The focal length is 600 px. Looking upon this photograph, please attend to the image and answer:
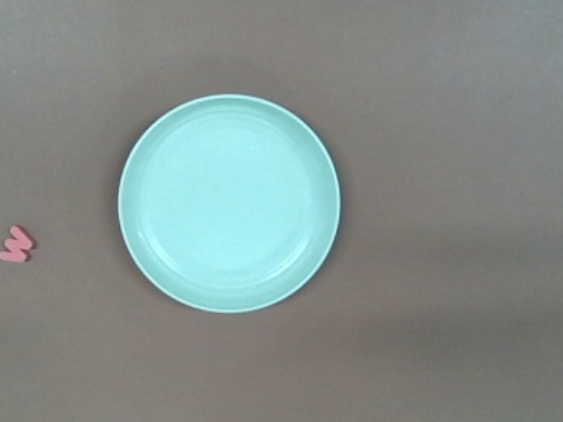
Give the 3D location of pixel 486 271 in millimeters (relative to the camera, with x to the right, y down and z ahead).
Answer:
(196, 60, 592)

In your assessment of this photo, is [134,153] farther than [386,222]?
No

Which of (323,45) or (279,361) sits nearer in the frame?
(323,45)

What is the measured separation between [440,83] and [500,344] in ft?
0.861

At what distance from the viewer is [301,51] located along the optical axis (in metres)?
0.541

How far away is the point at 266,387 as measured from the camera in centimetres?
59.5

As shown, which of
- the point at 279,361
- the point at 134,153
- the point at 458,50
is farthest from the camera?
the point at 279,361

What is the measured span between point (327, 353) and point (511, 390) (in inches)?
7.58

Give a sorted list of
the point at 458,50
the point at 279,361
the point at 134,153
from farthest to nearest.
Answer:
the point at 279,361
the point at 458,50
the point at 134,153

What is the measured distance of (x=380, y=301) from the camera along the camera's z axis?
58.8 cm

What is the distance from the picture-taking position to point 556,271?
1.960ft

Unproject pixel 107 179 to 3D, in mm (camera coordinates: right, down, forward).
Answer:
(-162, -29, 545)

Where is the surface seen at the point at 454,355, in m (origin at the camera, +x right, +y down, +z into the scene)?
(0.171, 0.145, 0.604)

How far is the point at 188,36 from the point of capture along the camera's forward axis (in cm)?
53.0

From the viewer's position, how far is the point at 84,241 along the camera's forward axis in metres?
0.553

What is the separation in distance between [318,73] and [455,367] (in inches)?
12.59

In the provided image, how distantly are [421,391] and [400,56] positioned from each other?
0.329 meters

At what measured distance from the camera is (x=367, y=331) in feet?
1.945

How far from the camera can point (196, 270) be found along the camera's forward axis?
562 mm

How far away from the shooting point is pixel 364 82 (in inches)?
21.68

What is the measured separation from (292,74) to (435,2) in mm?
138

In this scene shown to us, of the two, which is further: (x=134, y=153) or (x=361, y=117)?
(x=361, y=117)

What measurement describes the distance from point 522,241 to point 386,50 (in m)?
0.223
